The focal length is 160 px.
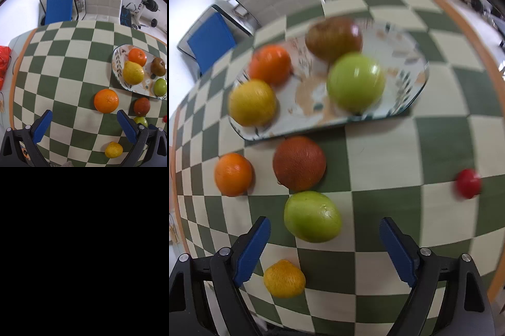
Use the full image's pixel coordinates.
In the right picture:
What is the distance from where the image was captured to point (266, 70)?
6.07 inches

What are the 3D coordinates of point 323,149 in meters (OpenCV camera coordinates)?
(-0.016, -0.022, 0.183)

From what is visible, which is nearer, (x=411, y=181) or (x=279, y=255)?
(x=411, y=181)

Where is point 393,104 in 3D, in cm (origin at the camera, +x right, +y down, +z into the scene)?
(5.7, -6.3, 14.3)

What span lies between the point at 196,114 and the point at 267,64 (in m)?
0.310

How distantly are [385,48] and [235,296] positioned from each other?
0.252m

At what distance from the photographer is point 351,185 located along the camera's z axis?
17.4cm

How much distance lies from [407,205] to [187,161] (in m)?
0.495

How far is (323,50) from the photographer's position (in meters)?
0.132

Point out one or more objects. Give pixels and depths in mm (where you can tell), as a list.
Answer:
- green apple (355, 81): 120 mm
- large lemon (252, 102): 143 mm
- small red fruit (468, 183)
- patterned plate (410, 85): 138 mm
- brown pear (333, 37)
- small lemon (284, 278): 149 mm

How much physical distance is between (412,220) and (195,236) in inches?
19.76

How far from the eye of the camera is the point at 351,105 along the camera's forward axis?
0.132 metres

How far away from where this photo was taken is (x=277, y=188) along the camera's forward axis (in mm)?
198

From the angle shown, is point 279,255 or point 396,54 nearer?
point 396,54

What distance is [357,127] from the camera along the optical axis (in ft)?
0.567

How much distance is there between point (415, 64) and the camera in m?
0.134

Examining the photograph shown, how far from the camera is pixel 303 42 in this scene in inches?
6.83

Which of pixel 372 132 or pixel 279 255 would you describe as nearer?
pixel 372 132
